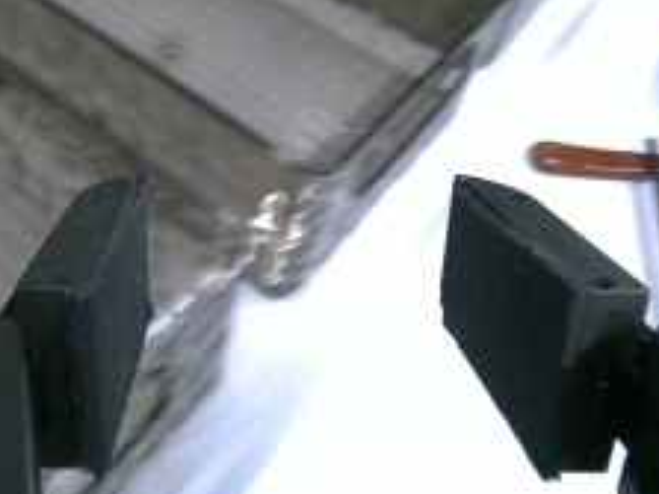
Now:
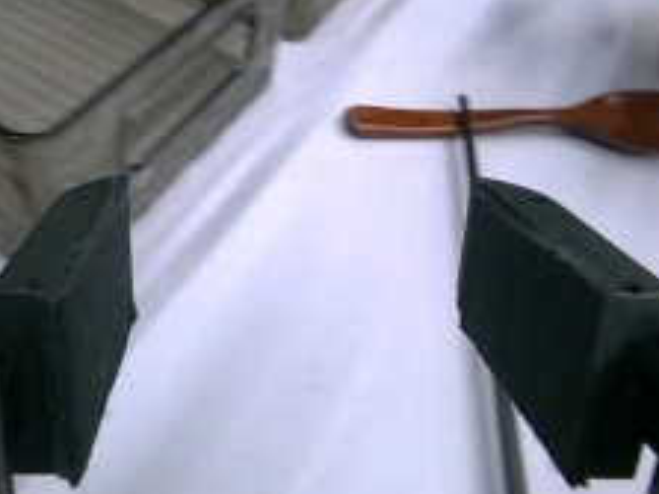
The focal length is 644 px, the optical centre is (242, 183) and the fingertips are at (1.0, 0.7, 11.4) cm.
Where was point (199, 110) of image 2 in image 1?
[411, 140]
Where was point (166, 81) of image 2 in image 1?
[408, 117]
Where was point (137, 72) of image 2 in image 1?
[395, 111]
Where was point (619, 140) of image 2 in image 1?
out of view
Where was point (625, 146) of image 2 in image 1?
out of view
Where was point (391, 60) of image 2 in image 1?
[574, 94]
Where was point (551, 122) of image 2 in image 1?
out of view
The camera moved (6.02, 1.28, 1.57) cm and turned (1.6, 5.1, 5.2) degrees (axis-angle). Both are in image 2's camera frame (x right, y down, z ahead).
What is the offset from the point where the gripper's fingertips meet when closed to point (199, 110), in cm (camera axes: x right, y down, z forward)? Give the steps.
Same point in image 1: (411, 140)
Lens distortion: small
With the camera's turn undone = (411, 140) rotated by (-1.6, -5.1, -5.2) degrees = (347, 146)
Shift in x = 347 - 199 = 148 px
Pixels from centre = 347 - 242 = 105 px
Depth = (focal length * move right - pixels from centre * move ahead) / shift = (644 * 6.02 - 105 * 1.57) / 148 = (3876.88 - 164.85) / 148 = 3712.03 / 148 = 25.1 cm
Right of the camera = (x - centre x) * depth / focal length = (199 - 242) * 25.1 / 644 = -1.7 cm
Down from the camera = (y - centre y) * depth / focal length = (110 - 183) * 25.1 / 644 = -2.8 cm
Offset = (right, down, depth) - fingertips = (-1.7, -2.8, 25.1) - (1.0, 0.7, 11.4) = (-2.7, -3.5, 13.7) cm
Between the fingers? no
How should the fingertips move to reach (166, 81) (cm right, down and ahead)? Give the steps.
Same point in image 1: (408, 117)
Lens distortion: small
With the camera's turn undone = (408, 117) rotated by (-1.6, -5.1, -5.2) degrees = (342, 124)
Shift in x = 342 - 166 = 176 px
Pixels from centre = 342 - 242 = 100 px
Depth = (focal length * move right - pixels from centre * move ahead) / shift = (644 * 6.02 - 100 * 1.57) / 176 = (3876.88 - 157) / 176 = 3719.88 / 176 = 21.1 cm
Right of the camera = (x - centre x) * depth / focal length = (166 - 242) * 21.1 / 644 = -2.5 cm
Down from the camera = (y - centre y) * depth / focal length = (81 - 183) * 21.1 / 644 = -3.3 cm
Offset = (right, down, depth) - fingertips = (-2.5, -3.3, 21.1) - (1.0, 0.7, 11.4) = (-3.5, -4.0, 9.7) cm
Between the fingers? no
